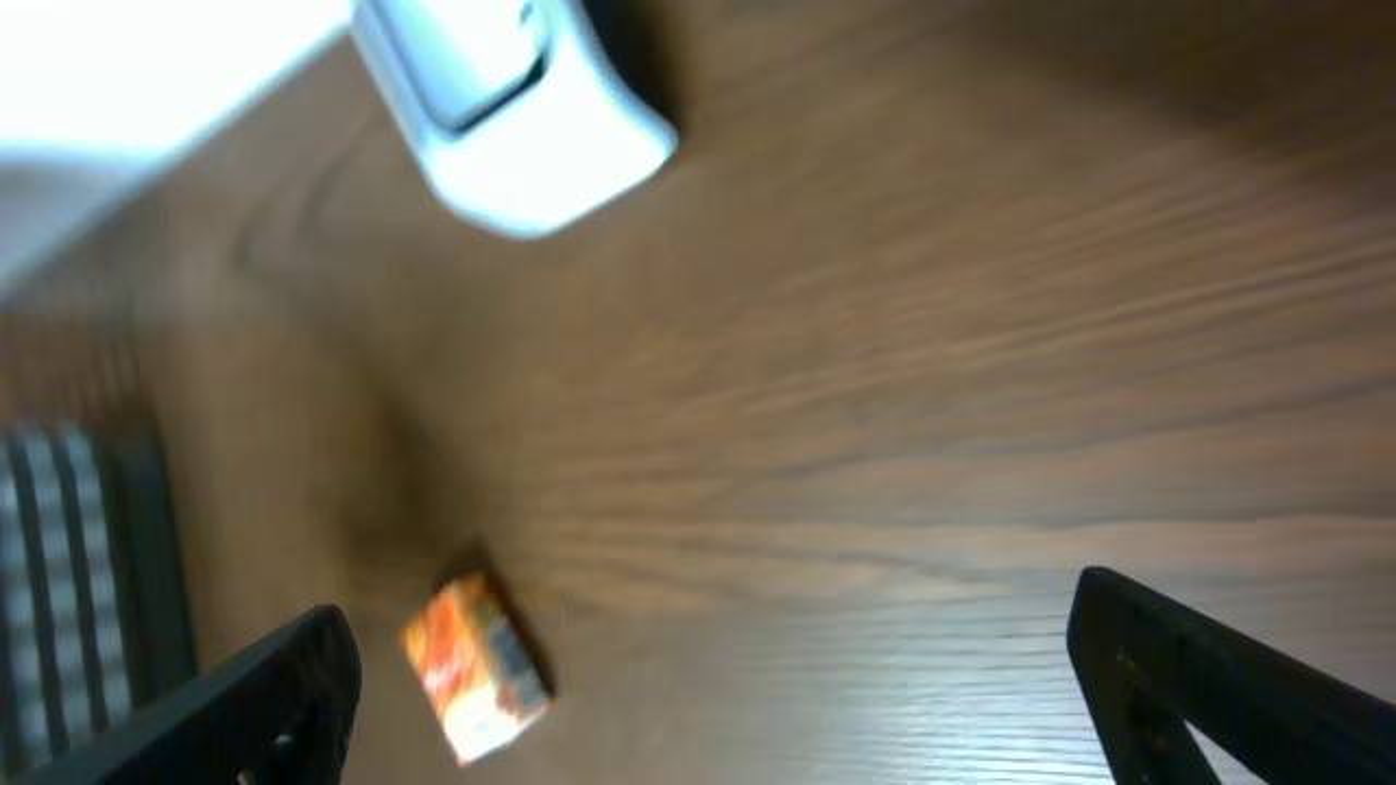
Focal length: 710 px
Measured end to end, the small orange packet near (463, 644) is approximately 0.08 m.
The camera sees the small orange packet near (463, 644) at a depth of 0.34 m.
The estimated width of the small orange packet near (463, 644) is 0.05 m.
